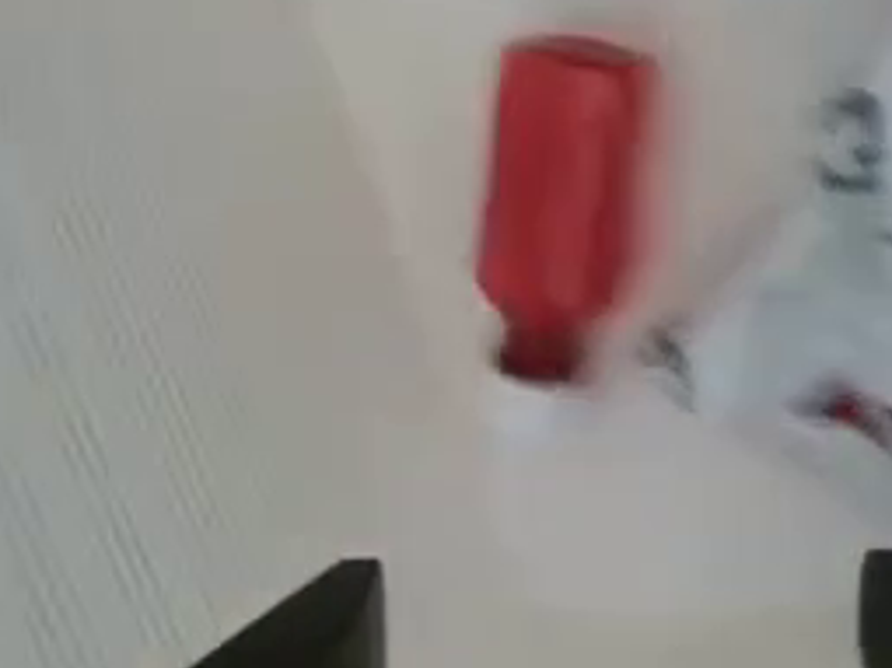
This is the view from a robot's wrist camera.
- Before I go further, how long is the red bottle at pixel (x=575, y=99) in centimeters?
- ~10.3 centimetres
- Can you estimate how wide the red bottle at pixel (x=575, y=99) actually is in centimeters?
- ~4.2 centimetres
